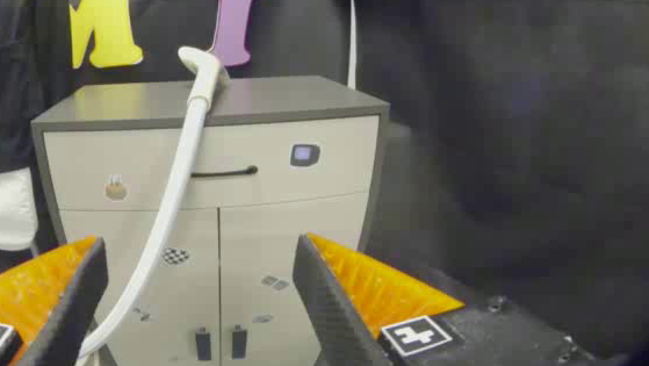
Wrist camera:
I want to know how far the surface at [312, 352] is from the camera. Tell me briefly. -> Roughly 31.7 in.
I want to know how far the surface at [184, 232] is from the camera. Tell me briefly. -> Roughly 21.1 in.
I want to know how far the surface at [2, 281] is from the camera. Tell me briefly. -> Roughly 3.4 in.
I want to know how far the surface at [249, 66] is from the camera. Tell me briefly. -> Roughly 41.7 in.
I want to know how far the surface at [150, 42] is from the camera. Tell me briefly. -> Roughly 34.9 in.
